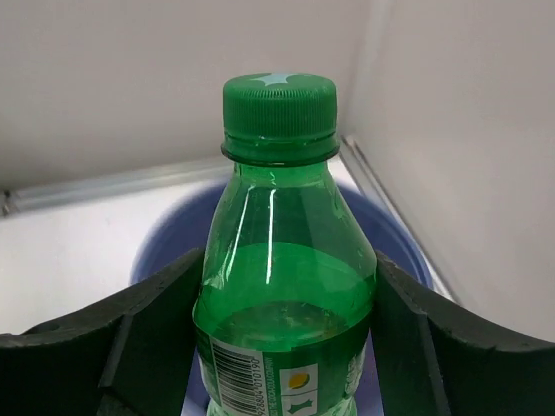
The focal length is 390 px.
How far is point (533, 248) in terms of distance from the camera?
1.515 ft

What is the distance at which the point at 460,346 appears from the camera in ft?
0.195

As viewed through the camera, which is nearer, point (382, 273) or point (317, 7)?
point (382, 273)

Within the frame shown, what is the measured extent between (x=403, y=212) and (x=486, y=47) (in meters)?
0.332

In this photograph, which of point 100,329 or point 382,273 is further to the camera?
point 382,273

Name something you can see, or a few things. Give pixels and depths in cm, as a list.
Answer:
- bin (158,246): 33.7 cm
- green bottle (286,271): 10.5 cm

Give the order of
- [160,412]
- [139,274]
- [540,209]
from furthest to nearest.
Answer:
[540,209]
[139,274]
[160,412]

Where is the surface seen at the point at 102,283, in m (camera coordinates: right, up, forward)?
(-0.261, -0.113, 0.602)

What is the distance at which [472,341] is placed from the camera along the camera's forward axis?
0.062 metres

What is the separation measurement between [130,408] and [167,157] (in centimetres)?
73.9

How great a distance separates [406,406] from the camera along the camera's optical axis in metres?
0.089

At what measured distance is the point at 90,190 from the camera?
28.69 inches

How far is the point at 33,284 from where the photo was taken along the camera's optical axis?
59.3 cm

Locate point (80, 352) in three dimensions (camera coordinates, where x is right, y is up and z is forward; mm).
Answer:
(-33, -24, 67)

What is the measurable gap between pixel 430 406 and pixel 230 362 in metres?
0.058

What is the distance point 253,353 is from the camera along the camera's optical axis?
0.349 feet

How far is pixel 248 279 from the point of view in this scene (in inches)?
4.21

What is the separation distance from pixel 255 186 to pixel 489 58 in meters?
0.489
